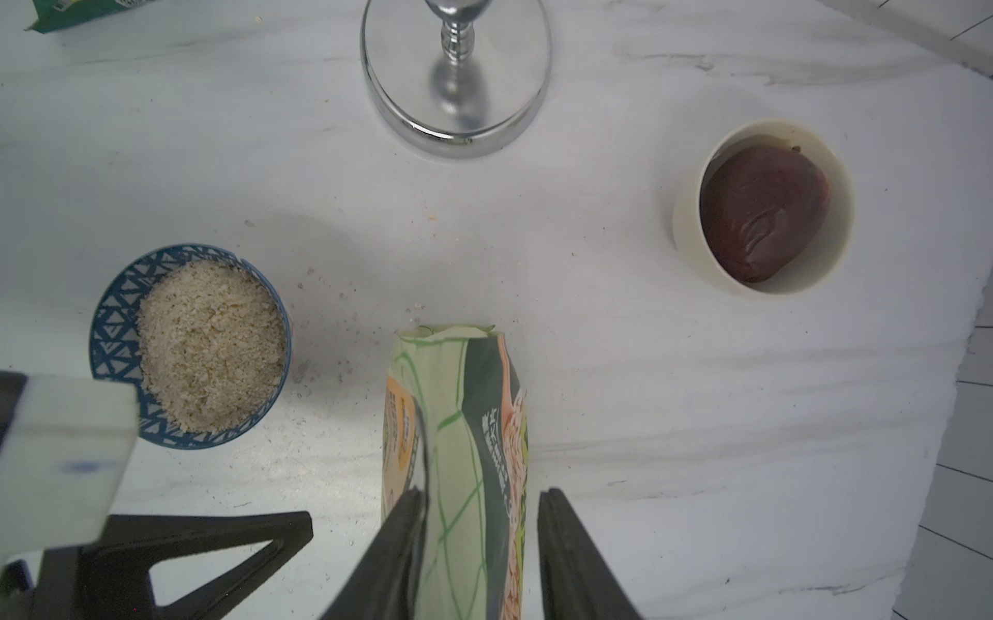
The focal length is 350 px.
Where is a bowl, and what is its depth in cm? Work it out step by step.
Location: (115, 358)
Endpoints: (130, 264), (255, 424)
Apparent size = sqrt((255 - 130)**2 + (424 - 264)**2) = 203 px
Real size ~ 11.9 cm
Depth = focal length * real size / apparent size = 350 * 11.9 / 203 = 20.5 cm
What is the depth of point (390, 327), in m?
0.276
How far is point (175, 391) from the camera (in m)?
0.210
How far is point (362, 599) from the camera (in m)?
0.060
